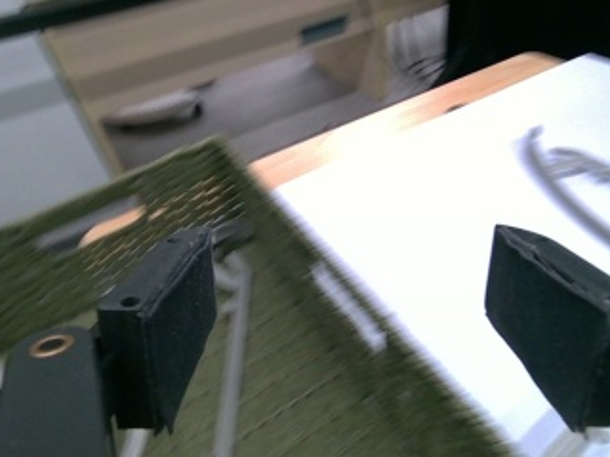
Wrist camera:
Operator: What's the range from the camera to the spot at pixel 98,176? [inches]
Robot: About 54.2 in.
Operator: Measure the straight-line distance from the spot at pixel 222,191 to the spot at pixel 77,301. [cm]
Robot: About 16.2 cm.
